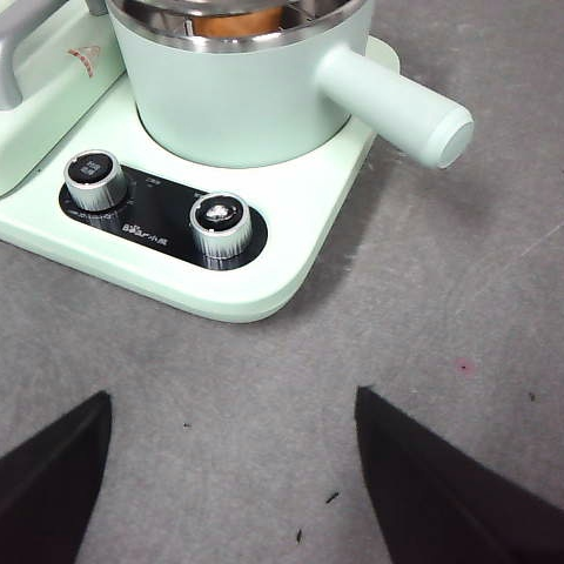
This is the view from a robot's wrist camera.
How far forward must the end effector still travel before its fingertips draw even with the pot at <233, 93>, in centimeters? It's 19.9 cm.
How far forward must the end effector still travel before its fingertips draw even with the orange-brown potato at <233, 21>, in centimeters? It's 18.8 cm.
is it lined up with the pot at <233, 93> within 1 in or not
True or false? False.
